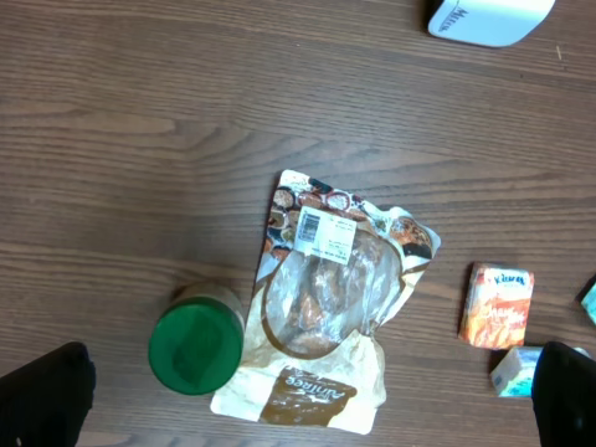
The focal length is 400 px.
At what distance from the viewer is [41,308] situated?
347mm

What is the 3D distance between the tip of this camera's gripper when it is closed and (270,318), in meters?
0.266

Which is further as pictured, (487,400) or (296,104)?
(487,400)

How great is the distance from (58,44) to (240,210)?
211 millimetres

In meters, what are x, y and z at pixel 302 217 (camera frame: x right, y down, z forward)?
(0.004, -0.005, 0.346)

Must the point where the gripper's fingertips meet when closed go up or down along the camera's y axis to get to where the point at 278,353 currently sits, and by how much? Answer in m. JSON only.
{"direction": "down", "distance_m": 0.077}

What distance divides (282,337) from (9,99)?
311 mm

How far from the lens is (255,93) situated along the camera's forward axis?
363 millimetres

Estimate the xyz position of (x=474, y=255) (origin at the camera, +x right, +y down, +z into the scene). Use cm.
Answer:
(17.2, 3.1, 39.3)

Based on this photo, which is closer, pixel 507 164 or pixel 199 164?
pixel 199 164

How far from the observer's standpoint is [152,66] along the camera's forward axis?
0.352 m

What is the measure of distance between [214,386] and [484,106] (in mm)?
347

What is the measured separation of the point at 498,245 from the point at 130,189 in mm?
349

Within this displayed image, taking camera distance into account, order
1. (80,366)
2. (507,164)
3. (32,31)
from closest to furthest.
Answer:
1. (80,366)
2. (32,31)
3. (507,164)

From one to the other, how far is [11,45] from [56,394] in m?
0.370

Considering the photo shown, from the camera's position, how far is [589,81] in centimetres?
40.1

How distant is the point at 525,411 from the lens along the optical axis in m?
0.081

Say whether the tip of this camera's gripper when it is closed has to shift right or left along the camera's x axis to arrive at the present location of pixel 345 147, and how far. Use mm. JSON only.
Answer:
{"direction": "right", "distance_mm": 46}

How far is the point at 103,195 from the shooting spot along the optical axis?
35.0 cm

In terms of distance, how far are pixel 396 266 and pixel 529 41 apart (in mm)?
259

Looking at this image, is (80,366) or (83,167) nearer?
(80,366)

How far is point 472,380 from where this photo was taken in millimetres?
397

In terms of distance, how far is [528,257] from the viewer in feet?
1.309

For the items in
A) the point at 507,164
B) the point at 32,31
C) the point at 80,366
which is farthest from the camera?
the point at 507,164

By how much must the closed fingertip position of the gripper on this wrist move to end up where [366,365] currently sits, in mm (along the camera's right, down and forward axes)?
(62, 90, 256)

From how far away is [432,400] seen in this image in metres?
0.393

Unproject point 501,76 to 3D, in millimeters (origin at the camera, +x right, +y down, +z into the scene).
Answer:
(196, -142, 390)
